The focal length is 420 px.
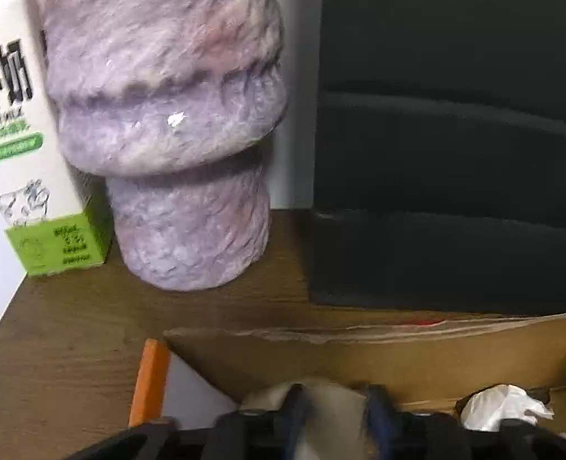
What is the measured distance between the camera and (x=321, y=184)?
0.669 ft

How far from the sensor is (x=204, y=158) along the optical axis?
0.19m

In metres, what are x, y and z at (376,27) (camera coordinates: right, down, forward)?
(0.036, -0.086, 0.156)

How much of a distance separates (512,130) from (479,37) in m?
0.05

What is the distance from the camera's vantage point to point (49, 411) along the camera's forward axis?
0.20 m

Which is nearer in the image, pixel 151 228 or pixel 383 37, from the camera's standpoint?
pixel 383 37

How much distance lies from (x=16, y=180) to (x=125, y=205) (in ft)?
0.28

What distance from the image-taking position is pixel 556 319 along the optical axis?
14.1 cm

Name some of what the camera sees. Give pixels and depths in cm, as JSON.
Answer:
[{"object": "purple furry vase", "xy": [163, 103], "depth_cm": 17.4}, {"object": "milk carton", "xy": [18, 131], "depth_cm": 21.2}, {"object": "cardboard box", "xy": [453, 348], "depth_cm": 15.0}]

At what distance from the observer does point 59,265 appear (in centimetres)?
27.9

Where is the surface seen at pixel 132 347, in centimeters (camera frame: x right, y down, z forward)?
(-9.0, 6.6, 22.8)

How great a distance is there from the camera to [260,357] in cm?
15.3

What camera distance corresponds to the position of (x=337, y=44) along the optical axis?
162 mm

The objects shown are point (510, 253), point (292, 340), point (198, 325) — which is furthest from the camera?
point (198, 325)

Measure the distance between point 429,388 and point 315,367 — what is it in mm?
57

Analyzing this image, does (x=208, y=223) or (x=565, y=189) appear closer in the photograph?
(x=565, y=189)

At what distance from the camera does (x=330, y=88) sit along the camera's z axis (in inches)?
6.88

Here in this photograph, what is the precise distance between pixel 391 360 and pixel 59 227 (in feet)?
0.76
